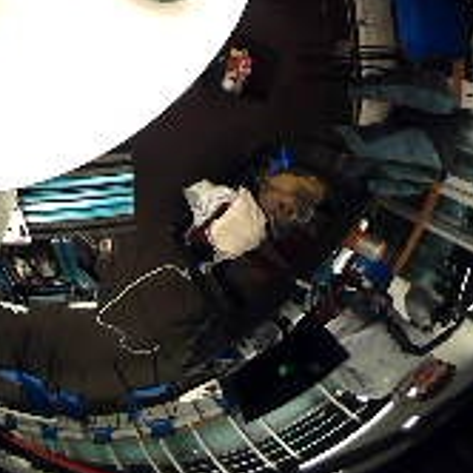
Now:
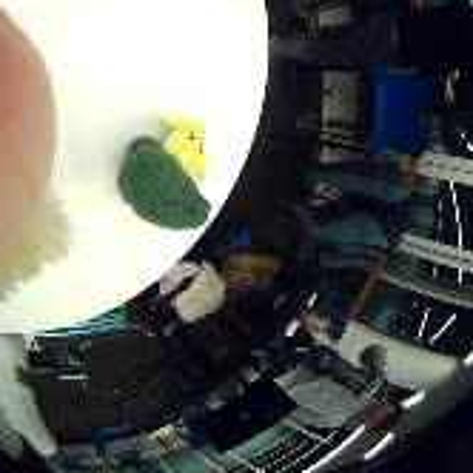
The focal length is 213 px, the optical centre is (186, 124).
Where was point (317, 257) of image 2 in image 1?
[364, 184]
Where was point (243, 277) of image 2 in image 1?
[284, 202]
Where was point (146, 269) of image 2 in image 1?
[150, 86]
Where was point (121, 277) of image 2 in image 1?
[118, 93]
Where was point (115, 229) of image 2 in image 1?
[111, 21]
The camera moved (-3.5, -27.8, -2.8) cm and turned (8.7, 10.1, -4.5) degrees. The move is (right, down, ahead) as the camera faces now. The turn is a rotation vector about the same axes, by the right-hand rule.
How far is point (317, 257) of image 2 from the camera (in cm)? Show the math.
In image 1: (364, 184)
Lens distortion: too large to triangulate
Depth by eye ≈ 109.5 cm
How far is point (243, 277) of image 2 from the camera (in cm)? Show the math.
In image 1: (284, 202)
Lens distortion: too large to triangulate
Depth by eye ≈ 96.2 cm
